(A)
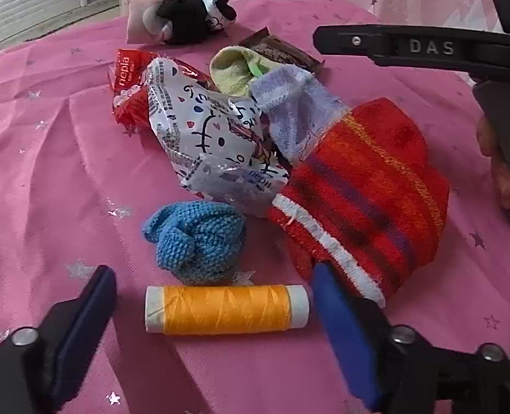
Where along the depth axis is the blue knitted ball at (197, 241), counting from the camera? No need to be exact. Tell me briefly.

Close to 116 mm.

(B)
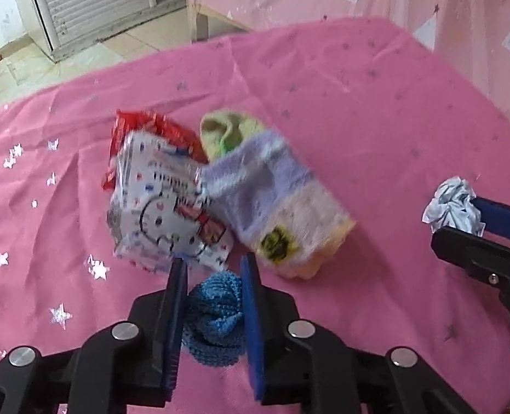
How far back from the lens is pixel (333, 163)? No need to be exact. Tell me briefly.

Roughly 223 mm.

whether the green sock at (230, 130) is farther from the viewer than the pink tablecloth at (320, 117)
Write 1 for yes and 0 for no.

0

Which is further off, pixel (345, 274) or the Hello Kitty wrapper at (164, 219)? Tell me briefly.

pixel (345, 274)

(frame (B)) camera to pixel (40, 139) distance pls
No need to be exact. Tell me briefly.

About 226 mm.

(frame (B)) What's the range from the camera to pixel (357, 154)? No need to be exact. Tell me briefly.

About 229 mm.

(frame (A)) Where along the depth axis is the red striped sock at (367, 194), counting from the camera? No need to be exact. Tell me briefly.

Close to 125 mm.

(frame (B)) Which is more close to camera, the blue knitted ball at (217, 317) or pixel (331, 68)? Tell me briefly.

The blue knitted ball at (217, 317), I think.

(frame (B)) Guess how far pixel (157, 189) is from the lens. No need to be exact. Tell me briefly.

It's roughly 155 mm from the lens.

